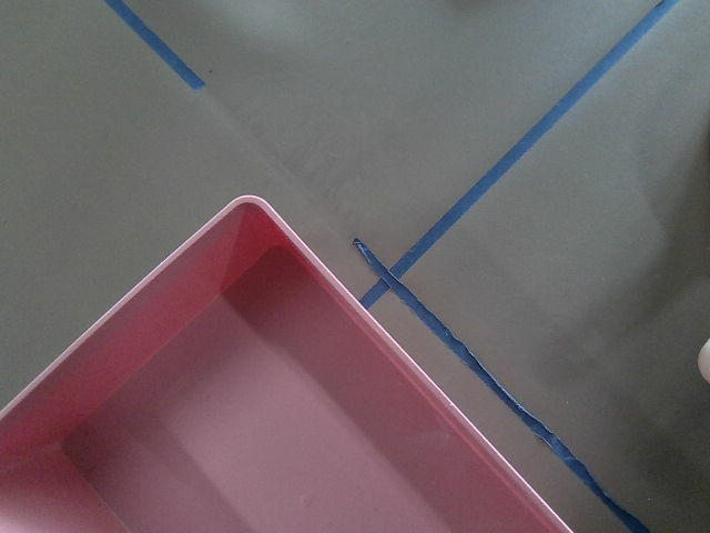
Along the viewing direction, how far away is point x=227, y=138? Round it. 39 centimetres
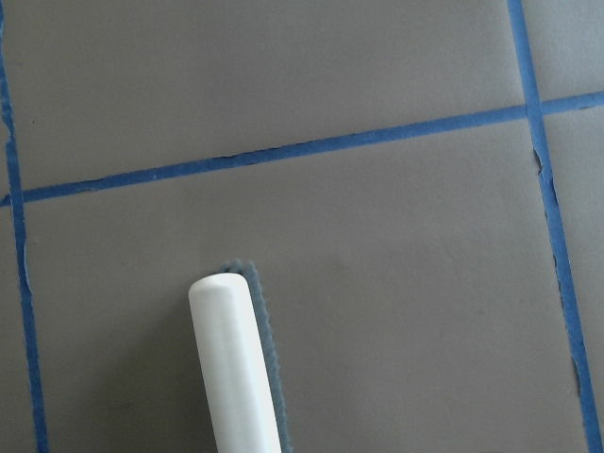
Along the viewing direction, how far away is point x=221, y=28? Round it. 34 centimetres
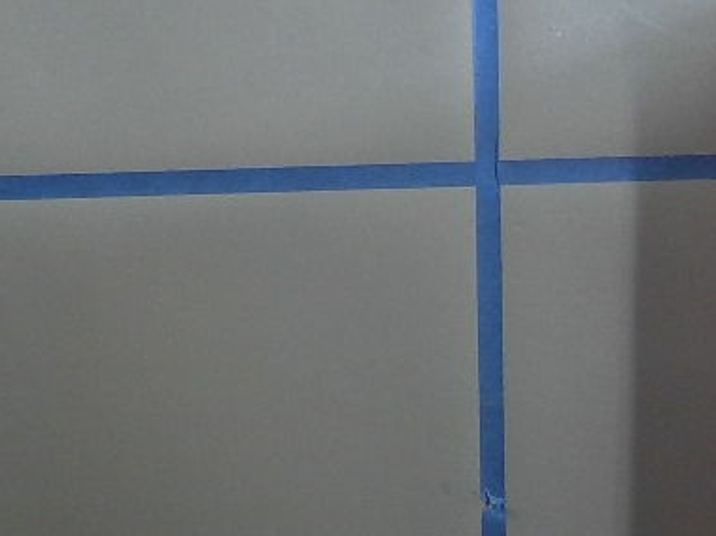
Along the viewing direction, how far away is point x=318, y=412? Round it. 35 centimetres
